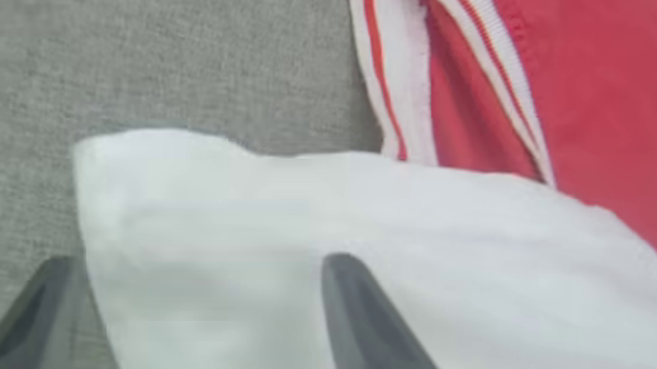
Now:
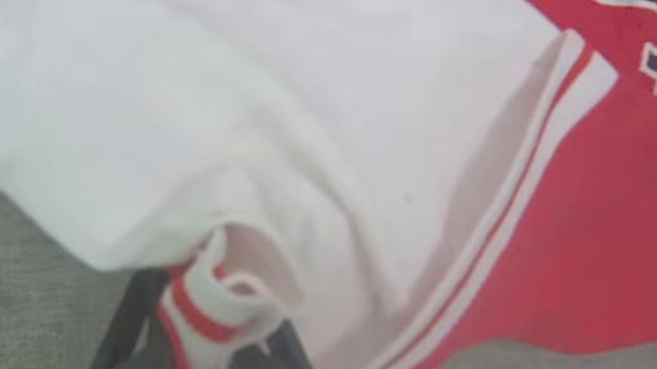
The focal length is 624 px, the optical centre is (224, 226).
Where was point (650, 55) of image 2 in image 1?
out of view
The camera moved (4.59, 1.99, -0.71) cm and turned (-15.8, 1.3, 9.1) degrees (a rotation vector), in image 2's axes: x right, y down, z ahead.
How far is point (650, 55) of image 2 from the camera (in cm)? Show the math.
Same point in image 1: out of view, so can't triangulate
Depth by eye: about 18.5 cm
